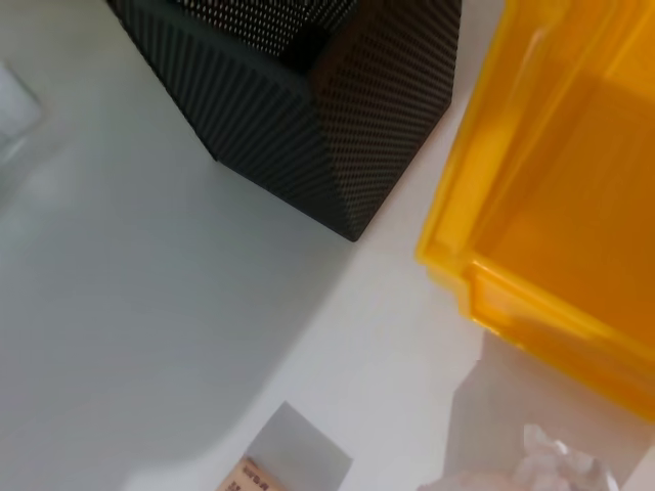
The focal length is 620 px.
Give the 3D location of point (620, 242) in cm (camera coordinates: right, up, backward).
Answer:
(10.1, 0.1, -22.0)

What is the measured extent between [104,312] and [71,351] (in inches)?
0.72

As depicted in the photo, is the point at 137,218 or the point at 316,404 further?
the point at 137,218

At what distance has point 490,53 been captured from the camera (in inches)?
4.94

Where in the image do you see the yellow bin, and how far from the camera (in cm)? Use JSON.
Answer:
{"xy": [553, 183], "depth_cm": 23.0}

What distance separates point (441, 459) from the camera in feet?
0.68

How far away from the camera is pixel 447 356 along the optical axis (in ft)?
0.71

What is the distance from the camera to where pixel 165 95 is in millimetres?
265

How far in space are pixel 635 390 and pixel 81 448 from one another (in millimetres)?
182

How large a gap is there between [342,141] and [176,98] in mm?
68

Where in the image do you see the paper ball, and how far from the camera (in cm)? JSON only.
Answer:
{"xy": [557, 464], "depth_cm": 20.1}

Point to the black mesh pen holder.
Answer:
(306, 103)

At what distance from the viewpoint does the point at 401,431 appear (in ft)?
0.69

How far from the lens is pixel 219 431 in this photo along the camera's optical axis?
217mm

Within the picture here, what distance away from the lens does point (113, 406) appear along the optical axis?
0.735ft

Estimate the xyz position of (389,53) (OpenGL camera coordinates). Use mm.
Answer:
(15, 51, -165)

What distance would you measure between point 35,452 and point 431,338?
0.479 ft

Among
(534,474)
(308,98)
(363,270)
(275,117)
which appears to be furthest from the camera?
(363,270)

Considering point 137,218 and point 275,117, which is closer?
point 275,117

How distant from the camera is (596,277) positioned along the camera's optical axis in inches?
8.56
